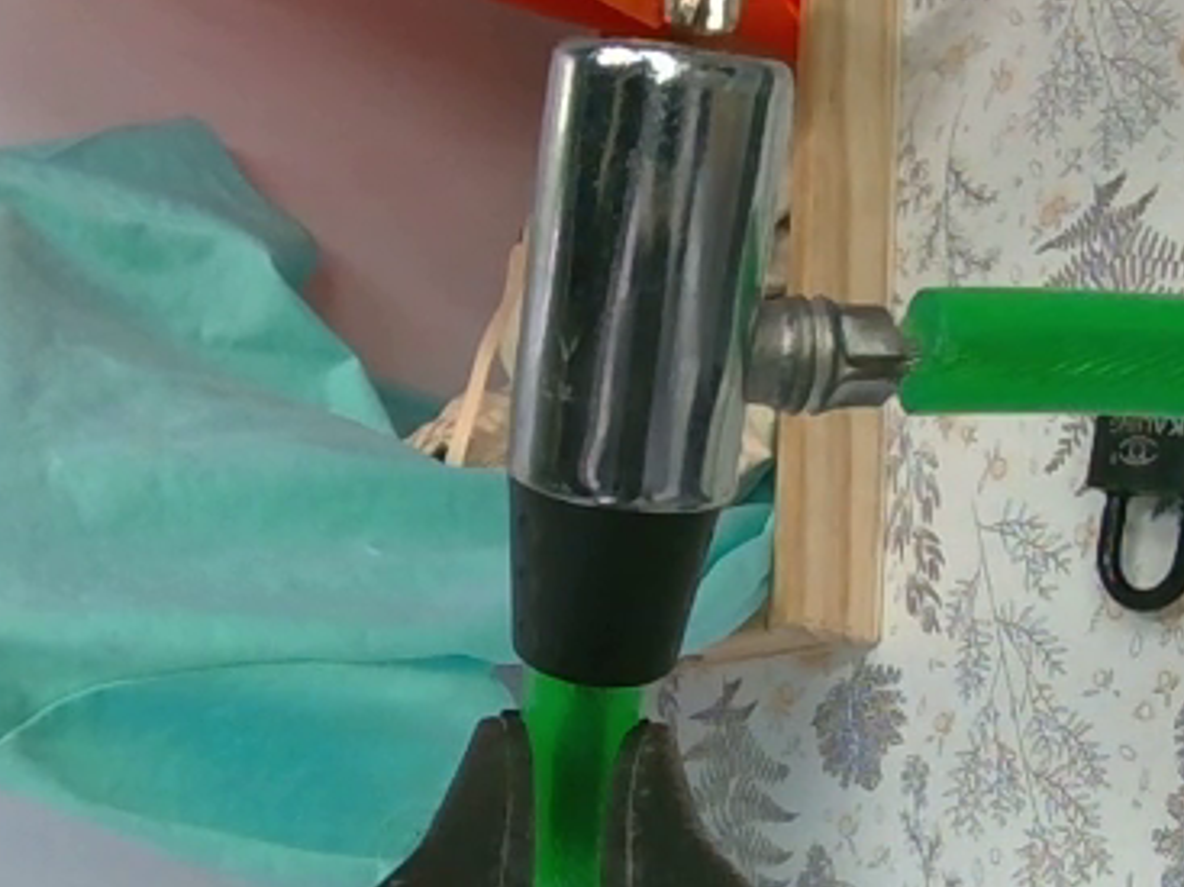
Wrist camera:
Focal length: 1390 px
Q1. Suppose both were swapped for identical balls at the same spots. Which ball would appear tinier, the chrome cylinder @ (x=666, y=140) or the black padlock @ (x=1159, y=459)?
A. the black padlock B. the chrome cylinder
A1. A. the black padlock

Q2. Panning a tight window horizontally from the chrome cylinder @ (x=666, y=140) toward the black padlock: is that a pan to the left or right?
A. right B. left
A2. A. right

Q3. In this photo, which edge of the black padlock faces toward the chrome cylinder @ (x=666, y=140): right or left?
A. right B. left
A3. B. left

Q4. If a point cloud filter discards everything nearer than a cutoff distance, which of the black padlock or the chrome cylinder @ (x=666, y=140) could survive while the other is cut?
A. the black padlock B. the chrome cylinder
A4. A. the black padlock

